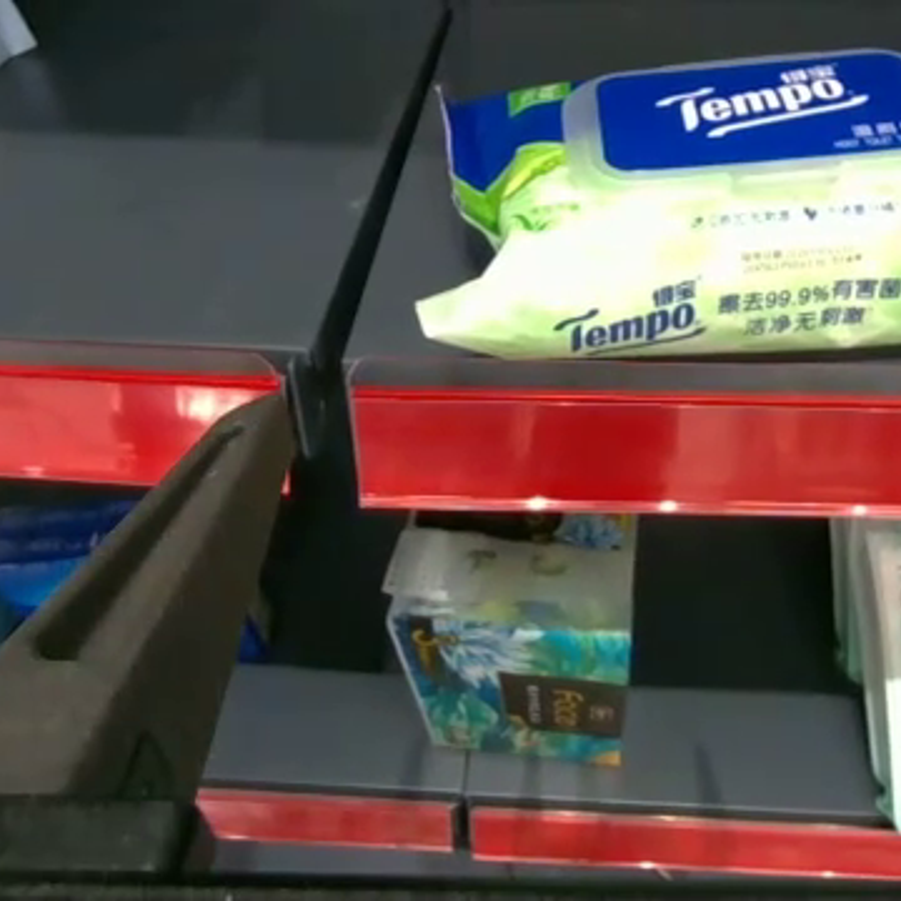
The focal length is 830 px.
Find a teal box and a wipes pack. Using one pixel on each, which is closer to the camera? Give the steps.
Teal box: pixel (509, 609), depth ≈ 44.6 cm
Wipes pack: pixel (782, 201), depth ≈ 21.6 cm
Depths: 21.6 < 44.6
Closer to the camera: wipes pack
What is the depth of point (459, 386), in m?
0.245
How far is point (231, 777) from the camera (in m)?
0.577
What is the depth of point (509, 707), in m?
0.519
